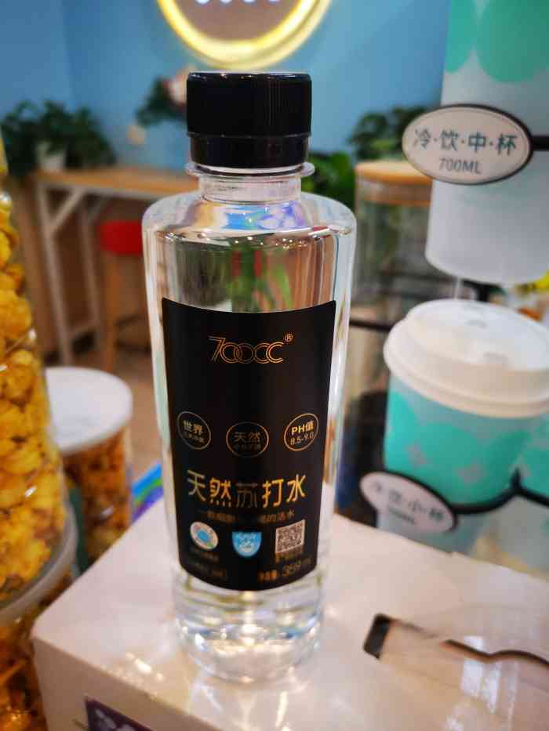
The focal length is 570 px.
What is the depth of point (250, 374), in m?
0.15
